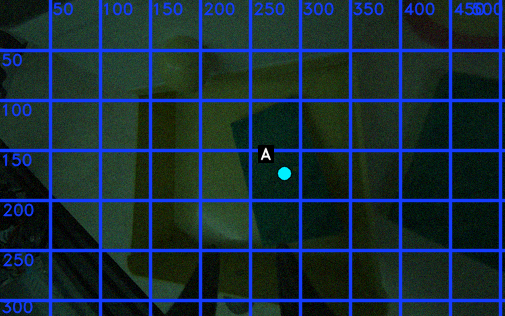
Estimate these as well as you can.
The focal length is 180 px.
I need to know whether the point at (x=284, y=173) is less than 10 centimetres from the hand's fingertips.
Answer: Yes.
